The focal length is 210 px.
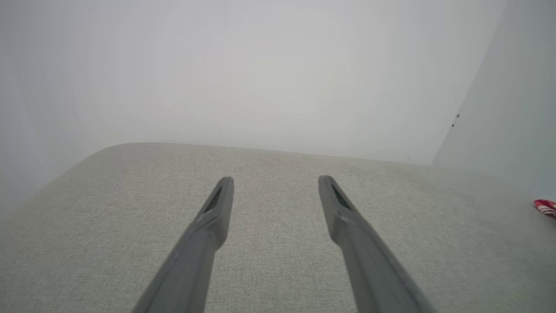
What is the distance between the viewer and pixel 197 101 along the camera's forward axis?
627mm

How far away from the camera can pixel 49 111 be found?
602 millimetres

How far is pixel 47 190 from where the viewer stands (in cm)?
32.8

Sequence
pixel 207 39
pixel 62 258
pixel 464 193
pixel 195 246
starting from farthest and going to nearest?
pixel 207 39
pixel 464 193
pixel 62 258
pixel 195 246

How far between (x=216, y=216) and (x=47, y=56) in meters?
0.798

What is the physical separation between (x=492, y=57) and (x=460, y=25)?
0.170m

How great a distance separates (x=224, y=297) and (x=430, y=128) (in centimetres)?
81.4

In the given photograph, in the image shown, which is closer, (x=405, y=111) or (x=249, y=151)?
(x=249, y=151)

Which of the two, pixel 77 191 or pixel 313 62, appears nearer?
pixel 77 191

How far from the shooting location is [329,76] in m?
0.628

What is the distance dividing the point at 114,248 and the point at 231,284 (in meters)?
0.143

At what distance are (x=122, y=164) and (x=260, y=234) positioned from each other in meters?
0.317

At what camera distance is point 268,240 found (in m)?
0.267

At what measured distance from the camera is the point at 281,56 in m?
0.591

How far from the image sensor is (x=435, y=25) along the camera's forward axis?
1.927 feet

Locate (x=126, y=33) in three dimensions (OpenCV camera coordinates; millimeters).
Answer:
(-383, -292, 533)

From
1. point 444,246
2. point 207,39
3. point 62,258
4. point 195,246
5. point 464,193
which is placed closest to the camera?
point 195,246

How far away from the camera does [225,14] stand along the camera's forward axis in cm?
53.1

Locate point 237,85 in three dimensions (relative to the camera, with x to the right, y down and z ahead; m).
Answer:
(-0.113, -0.180, 0.617)

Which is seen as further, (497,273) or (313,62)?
(313,62)

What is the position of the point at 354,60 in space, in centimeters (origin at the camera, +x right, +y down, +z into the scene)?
(22.2, -25.2, 61.3)

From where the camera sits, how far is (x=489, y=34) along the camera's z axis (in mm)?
608

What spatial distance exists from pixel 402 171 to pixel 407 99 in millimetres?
311
